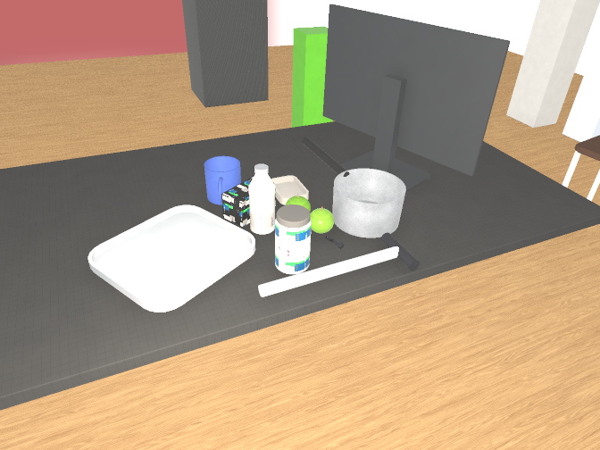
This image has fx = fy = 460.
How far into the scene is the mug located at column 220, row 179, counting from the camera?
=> 110.7 cm.
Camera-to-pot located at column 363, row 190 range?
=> 118.0 cm.
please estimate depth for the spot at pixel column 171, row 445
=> 138.4 cm.
